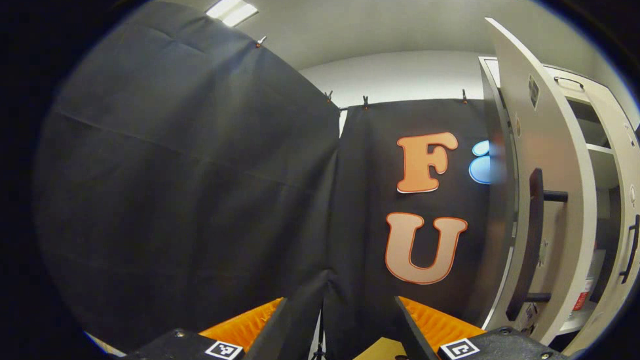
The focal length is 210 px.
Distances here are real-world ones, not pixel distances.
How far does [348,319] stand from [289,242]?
0.511 metres

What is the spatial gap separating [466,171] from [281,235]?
74.1 cm

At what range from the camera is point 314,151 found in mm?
867

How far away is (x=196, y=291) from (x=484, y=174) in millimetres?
1012

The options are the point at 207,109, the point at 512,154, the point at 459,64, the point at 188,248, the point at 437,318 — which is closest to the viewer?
the point at 437,318

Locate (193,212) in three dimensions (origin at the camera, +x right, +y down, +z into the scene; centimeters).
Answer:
(-29.9, 7.8, 42.3)

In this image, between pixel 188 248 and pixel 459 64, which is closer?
pixel 188 248

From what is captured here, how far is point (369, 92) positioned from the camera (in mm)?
1830

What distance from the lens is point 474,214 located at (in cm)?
60.9

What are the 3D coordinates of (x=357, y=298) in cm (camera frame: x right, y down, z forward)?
(15.0, 57.4, 75.9)

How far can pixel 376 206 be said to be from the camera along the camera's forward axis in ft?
2.774

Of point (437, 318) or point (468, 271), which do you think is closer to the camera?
point (437, 318)

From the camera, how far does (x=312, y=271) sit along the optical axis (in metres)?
0.763

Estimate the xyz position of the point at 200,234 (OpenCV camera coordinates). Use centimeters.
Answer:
(-28.9, 13.8, 42.9)

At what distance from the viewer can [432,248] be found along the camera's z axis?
66.7cm

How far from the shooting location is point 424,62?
1.626 m

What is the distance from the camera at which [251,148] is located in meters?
0.594

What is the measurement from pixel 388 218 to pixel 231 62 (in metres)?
0.866

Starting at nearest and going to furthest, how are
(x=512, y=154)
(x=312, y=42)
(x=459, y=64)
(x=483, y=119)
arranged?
(x=512, y=154) < (x=483, y=119) < (x=459, y=64) < (x=312, y=42)

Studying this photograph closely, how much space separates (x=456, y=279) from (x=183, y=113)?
1.042 m

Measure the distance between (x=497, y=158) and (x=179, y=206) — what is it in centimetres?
75.7

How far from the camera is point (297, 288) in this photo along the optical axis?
0.675m
